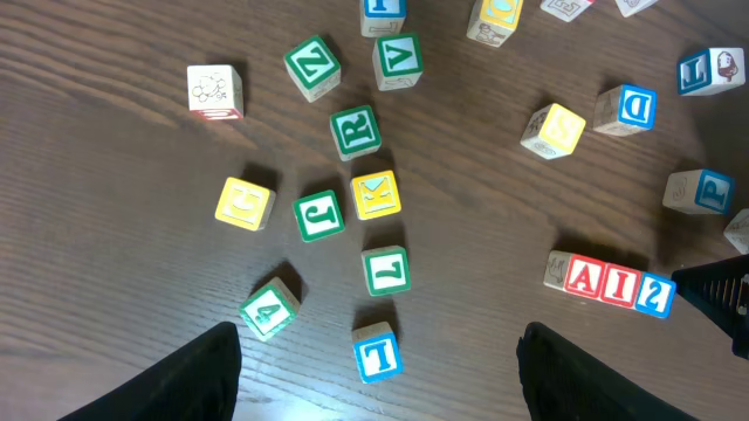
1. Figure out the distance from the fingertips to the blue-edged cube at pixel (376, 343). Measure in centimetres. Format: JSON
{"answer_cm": 18}
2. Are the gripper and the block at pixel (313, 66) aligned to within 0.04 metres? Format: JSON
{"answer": false}
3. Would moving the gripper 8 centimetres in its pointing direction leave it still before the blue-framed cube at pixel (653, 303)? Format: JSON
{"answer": true}
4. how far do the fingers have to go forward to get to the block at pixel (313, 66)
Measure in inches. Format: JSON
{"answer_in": 8}
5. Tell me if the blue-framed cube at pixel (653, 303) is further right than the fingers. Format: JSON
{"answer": true}
